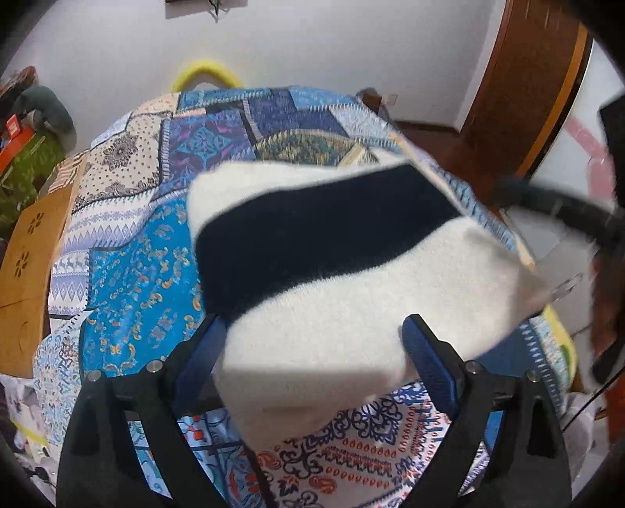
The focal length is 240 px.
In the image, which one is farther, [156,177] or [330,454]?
[156,177]

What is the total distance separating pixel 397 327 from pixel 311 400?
0.06 m

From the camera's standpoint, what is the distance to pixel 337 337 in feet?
0.35

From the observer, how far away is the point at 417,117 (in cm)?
166.9

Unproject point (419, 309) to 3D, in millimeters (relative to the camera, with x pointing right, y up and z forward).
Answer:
(58, -31, 120)

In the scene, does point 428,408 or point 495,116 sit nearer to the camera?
point 428,408

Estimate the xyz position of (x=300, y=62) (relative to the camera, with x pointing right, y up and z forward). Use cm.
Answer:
(-8.1, 109.5, 106.9)

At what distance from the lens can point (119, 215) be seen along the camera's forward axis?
0.33m

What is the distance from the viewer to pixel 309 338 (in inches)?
4.19

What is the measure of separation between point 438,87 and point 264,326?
2.17 m

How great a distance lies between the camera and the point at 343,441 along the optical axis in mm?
119

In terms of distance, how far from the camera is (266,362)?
3.91 inches

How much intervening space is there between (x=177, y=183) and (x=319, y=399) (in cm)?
38.9

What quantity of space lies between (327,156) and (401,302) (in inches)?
9.93

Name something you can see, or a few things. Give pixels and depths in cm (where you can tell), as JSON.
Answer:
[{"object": "wooden board", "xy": [27, 250]}, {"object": "patchwork bedspread", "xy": [133, 258], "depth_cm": 27.7}, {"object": "door", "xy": [539, 78]}]

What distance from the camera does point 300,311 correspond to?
0.12 m

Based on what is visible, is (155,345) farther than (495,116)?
No

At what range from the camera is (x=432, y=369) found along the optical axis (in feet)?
0.24
